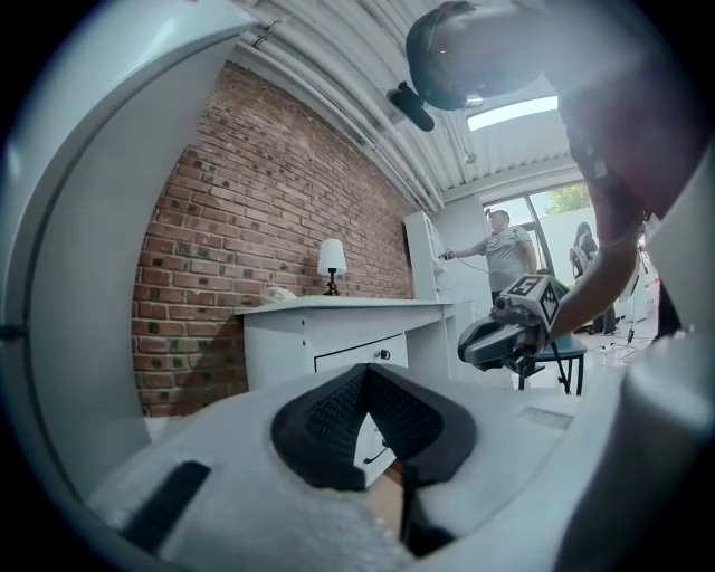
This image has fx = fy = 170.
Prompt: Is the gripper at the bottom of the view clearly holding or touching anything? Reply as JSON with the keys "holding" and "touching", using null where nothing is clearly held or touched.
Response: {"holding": null, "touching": null}

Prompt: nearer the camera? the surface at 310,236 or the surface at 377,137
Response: surface at 310,236

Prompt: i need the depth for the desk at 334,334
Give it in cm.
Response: 29.2

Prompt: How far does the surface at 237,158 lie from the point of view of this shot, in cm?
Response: 63.6

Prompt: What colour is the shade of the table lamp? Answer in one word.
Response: White

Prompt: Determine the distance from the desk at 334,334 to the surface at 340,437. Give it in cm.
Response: 22.4

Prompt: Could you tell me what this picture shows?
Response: A fisheye view past a gripper's dark jaws shows a room with a brick wall, a white desk with a lamp on it, a person close by on the right with a handheld gripper-like device, and other people in the background near large windows.

